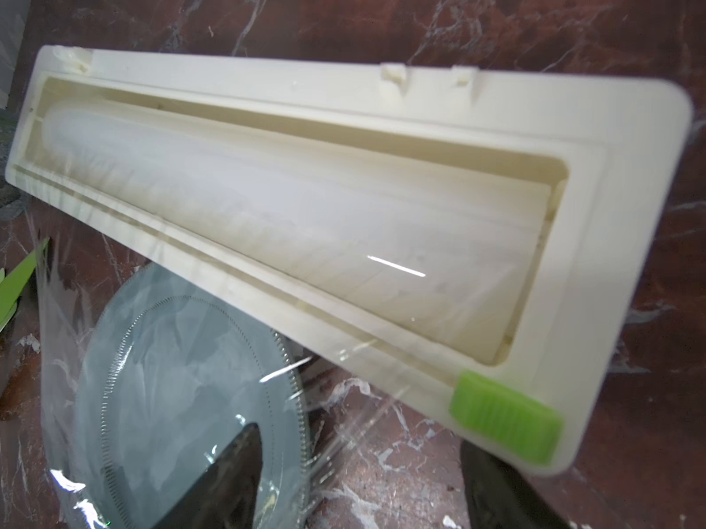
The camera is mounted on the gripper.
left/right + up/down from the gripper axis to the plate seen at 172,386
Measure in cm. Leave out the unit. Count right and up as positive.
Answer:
(-13, -7)
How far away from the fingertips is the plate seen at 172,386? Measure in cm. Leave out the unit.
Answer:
17
